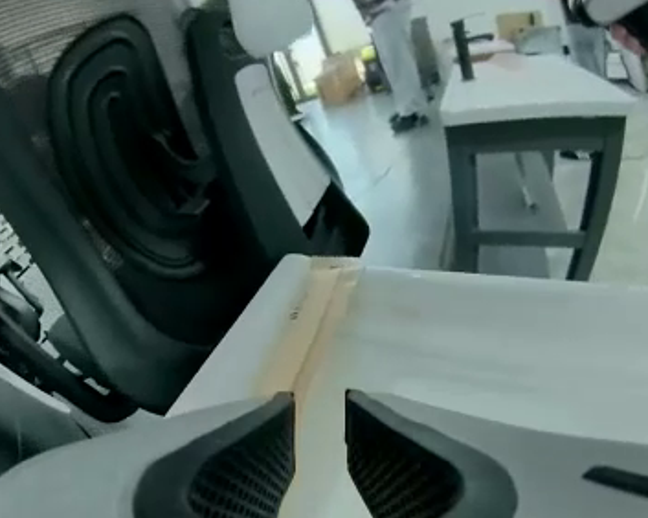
Find the distance between the point at (182, 285) and the point at (125, 394). In inches, please. Return JSON.
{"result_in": 4.5}
what depth is the point at (248, 208) at
In inches, please. Return JSON.
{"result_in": 9.4}
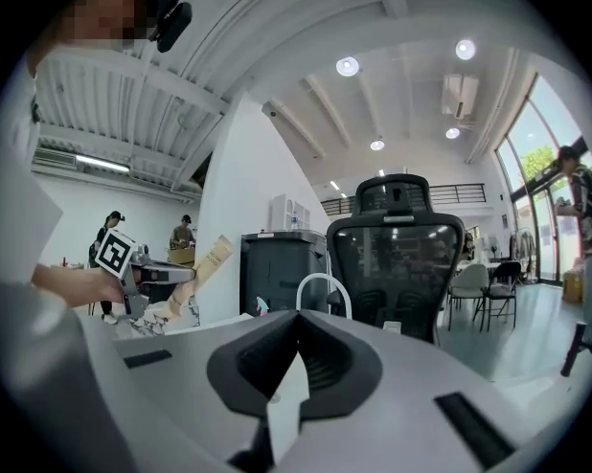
Find the distance between the point at (347, 232) and the point at (313, 163). In inches, please. Return JSON.
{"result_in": 248.2}
what depth is the point at (312, 128) at
In inches, please. Return JSON.
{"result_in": 179.4}
